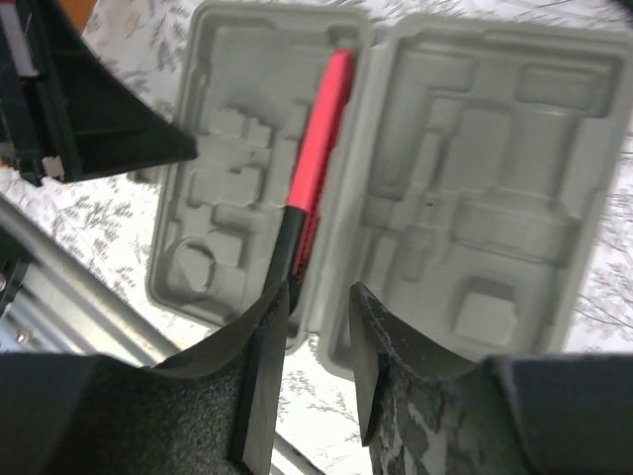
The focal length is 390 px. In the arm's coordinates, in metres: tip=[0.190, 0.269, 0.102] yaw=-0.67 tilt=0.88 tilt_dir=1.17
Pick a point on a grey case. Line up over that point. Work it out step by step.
Grey case: pixel (473, 158)
Spot straight below the gripper: (362, 269)
Offset right in the picture ≈ 0.060 m
Offset up in the picture ≈ 0.061 m
Picture right, in the arm's axes = (cos(yaw), sin(yaw)) = (cos(-0.67), sin(-0.67)) = (0.784, -0.621)
Picture up, in the arm's axes = (-sin(yaw), cos(yaw)) = (0.621, 0.784)
Move = offset right × picture right + offset up × picture up = 0.060 × (0.784, -0.621) + 0.061 × (0.621, 0.784) = (0.085, 0.011) m
Target = tip + move = (0.190, 0.269) + (0.085, 0.011) = (0.275, 0.280) m
Distance to move = √(0.085² + 0.011²) = 0.086 m
Lined up already (within 0.02 m)? 0.086 ≥ 0.02, so no
